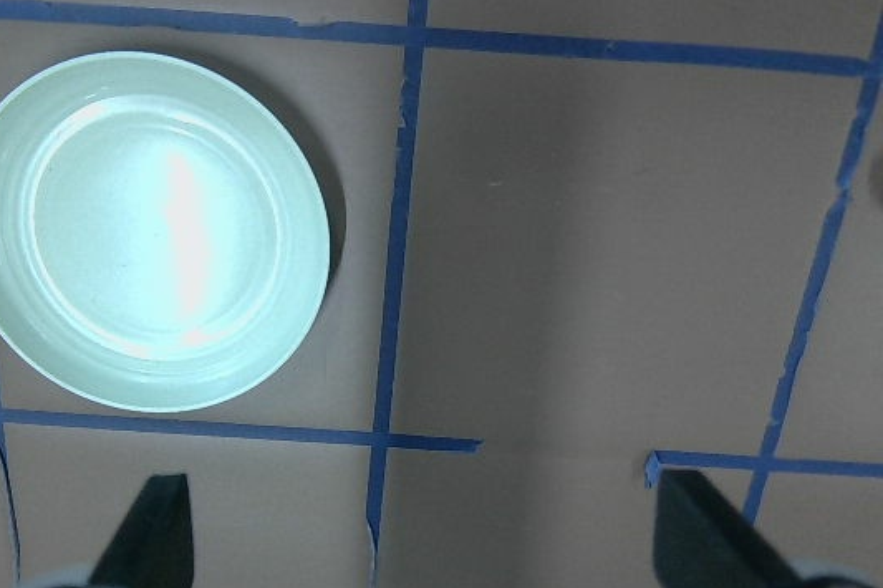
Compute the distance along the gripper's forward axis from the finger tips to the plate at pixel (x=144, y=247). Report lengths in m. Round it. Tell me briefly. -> 0.27 m along the approach axis.
